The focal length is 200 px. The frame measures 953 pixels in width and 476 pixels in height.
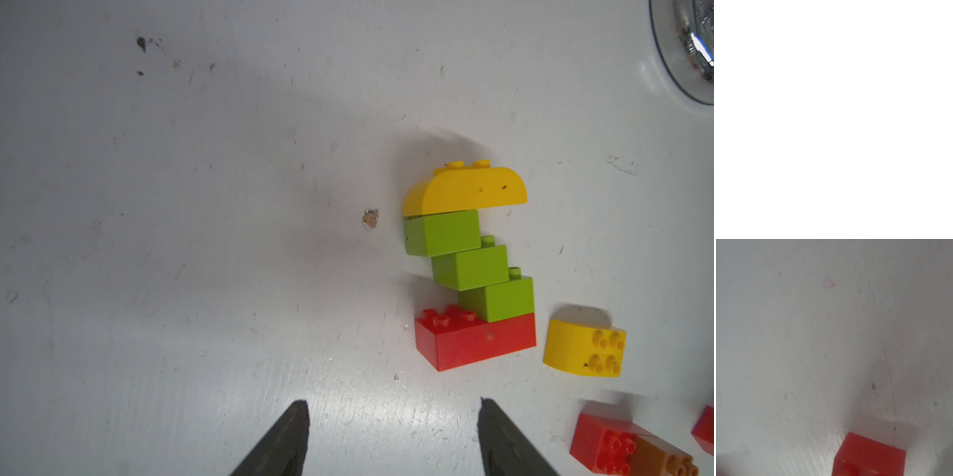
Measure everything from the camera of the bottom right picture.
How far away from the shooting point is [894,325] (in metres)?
0.08

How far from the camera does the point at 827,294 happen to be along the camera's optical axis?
86 millimetres

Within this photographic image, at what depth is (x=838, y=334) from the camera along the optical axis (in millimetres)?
88

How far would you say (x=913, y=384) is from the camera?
0.272ft

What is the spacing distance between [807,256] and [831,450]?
0.09m

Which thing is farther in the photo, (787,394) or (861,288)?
(787,394)

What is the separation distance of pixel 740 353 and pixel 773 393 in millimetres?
25

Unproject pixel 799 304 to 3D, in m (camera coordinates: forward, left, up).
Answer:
(0.092, 0.014, 0.021)

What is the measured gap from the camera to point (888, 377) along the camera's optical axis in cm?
8.5

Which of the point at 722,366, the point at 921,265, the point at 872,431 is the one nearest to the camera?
the point at 921,265

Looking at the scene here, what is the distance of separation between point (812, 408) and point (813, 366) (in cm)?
2.2

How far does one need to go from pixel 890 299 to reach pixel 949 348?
0.03 meters

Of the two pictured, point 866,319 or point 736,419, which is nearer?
point 866,319

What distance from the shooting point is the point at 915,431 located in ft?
0.29

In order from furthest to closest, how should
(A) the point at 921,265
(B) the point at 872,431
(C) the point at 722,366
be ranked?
(C) the point at 722,366
(B) the point at 872,431
(A) the point at 921,265

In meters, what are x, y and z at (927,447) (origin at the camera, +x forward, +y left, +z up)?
(0.088, -0.044, -0.039)

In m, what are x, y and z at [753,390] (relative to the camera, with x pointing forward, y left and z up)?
(0.113, 0.042, -0.017)

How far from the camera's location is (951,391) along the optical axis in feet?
0.26

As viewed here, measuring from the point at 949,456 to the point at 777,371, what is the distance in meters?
0.09

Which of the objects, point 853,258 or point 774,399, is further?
point 774,399

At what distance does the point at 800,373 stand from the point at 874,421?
0.04m

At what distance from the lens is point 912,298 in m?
0.07

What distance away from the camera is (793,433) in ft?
0.37
